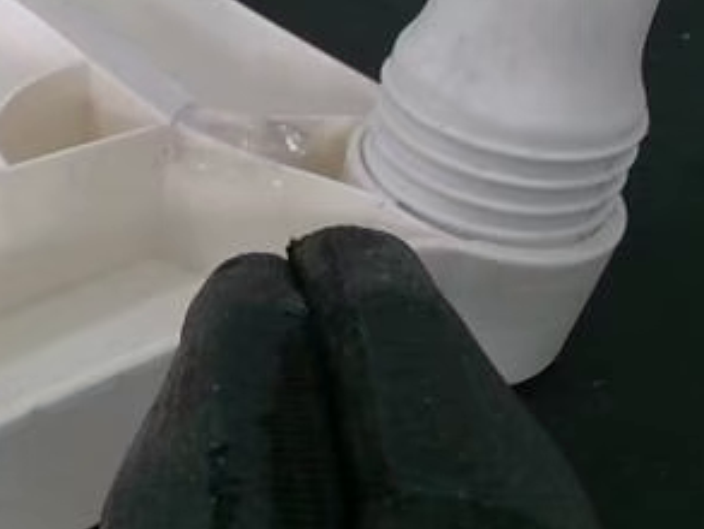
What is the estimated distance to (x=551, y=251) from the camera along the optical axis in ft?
0.644

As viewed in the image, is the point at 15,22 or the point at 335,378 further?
the point at 15,22

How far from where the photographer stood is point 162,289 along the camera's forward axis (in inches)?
8.56

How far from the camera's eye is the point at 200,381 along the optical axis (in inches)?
2.84

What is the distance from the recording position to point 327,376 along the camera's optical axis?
0.075m

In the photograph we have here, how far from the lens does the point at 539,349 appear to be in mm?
221

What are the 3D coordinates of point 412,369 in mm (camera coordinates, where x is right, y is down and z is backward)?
(4, 8, -73)

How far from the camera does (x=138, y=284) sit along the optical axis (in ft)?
0.712

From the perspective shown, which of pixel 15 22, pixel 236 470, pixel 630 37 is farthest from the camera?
pixel 15 22

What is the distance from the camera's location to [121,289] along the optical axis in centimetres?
21.5

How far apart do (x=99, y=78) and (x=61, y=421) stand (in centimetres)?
10.0

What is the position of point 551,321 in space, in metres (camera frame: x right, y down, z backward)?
(0.041, 0.012, -0.213)

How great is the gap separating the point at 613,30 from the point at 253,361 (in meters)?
0.125

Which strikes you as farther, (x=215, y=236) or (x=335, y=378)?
(x=215, y=236)

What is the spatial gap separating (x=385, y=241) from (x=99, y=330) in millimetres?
127

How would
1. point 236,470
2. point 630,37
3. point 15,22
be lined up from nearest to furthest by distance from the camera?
point 236,470 < point 630,37 < point 15,22

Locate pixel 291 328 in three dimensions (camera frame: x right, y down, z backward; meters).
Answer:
(-0.005, 0.005, -0.079)

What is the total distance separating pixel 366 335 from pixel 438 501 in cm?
1.6

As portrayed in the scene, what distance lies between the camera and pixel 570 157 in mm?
184

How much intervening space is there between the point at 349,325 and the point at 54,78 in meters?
0.155

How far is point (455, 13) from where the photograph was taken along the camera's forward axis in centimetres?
18.0
